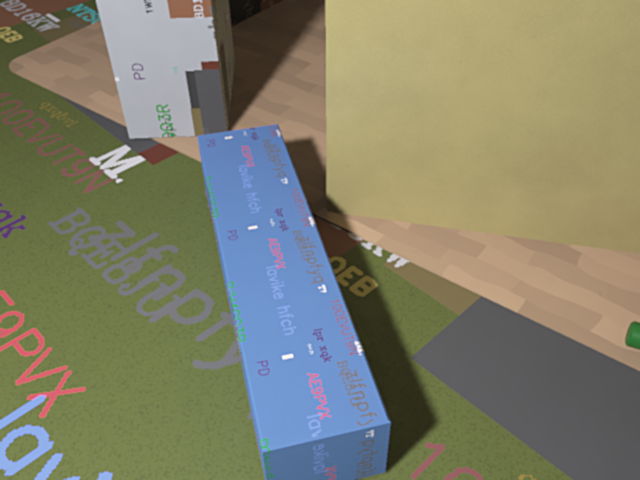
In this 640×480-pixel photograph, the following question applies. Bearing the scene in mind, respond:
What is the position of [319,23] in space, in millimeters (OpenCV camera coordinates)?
(0, -172, 527)

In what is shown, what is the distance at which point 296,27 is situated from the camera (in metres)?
0.52

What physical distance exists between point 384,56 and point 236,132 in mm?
98

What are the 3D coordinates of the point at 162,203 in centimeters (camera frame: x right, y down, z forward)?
(-8.7, -2.0, 36.6)

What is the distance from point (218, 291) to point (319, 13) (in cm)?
31.1

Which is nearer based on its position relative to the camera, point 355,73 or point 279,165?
point 355,73

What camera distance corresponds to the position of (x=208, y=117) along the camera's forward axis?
0.40 meters

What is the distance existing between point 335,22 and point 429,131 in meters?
0.07

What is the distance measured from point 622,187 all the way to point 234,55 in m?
0.29

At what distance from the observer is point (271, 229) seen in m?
0.29

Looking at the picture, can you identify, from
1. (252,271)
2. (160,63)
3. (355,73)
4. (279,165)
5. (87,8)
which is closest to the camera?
(252,271)

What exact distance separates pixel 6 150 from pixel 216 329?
0.20 metres

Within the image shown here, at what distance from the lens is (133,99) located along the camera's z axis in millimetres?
391

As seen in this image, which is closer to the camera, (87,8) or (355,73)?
(355,73)

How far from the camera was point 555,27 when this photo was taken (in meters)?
0.27

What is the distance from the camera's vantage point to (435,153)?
31.7 cm

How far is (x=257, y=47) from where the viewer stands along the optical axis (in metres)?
0.50

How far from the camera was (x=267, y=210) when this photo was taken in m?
0.30

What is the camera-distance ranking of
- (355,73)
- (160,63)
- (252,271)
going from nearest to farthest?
(252,271) → (355,73) → (160,63)

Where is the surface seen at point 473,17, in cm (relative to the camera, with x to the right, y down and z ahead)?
(6.2, -9.0, 26.9)

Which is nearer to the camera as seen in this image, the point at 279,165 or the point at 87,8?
the point at 279,165

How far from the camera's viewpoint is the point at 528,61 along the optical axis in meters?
0.28

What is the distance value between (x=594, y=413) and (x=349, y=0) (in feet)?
0.64
